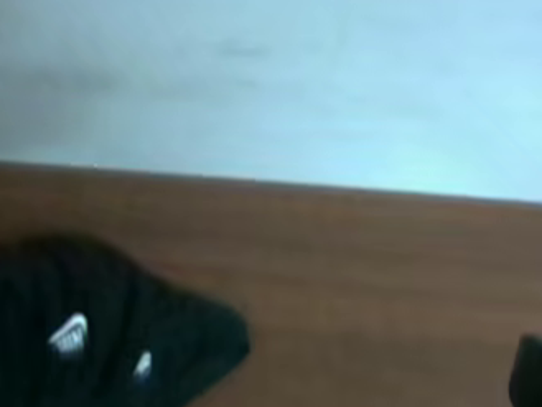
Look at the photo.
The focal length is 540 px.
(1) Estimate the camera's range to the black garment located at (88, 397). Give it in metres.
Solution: ~0.400 m
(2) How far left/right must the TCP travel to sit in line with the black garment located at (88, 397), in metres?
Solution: left: 0.126 m
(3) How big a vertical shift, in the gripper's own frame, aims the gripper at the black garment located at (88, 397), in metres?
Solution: down: 0.254 m
